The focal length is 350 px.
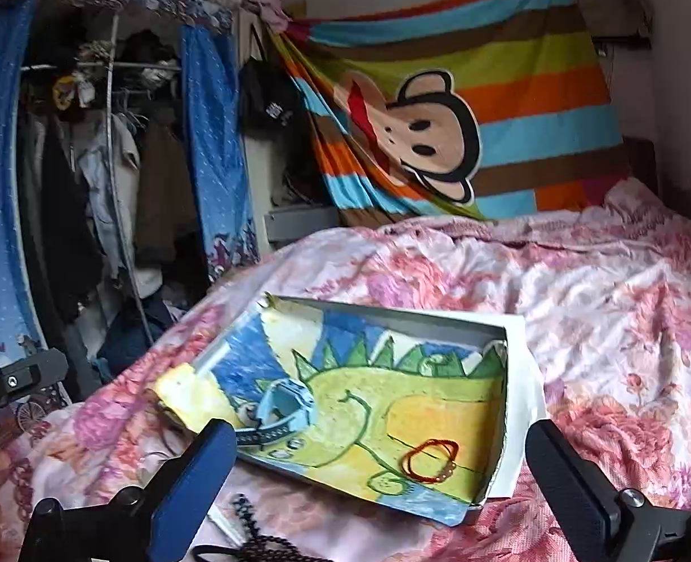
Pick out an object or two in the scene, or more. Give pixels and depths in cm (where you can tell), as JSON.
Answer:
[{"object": "pink floral quilt", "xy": [657, 338], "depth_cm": 37.8}, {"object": "clothes rack", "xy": [94, 169]}, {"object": "red bead bracelet", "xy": [432, 459]}, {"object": "blue watch", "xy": [282, 408], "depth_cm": 31.9}]

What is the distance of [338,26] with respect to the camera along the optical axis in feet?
4.590

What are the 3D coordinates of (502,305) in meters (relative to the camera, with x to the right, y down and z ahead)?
(0.293, 0.041, 0.601)

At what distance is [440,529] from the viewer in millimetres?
218

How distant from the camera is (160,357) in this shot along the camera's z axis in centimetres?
49.6

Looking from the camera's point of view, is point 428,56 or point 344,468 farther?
point 428,56

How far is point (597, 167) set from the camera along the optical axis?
4.018 ft

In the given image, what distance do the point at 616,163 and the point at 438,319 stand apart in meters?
1.473

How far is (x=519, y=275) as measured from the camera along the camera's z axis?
0.694 meters

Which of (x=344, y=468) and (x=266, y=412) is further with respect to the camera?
(x=266, y=412)

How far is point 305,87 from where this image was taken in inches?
53.73

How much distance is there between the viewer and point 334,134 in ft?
4.574

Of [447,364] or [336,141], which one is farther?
[336,141]

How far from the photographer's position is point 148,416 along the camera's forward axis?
35.4cm

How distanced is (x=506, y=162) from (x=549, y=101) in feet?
1.314

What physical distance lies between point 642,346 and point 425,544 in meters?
0.431

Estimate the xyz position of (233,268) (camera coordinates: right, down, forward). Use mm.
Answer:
(-438, -55, 1308)

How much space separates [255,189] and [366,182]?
1.689 feet
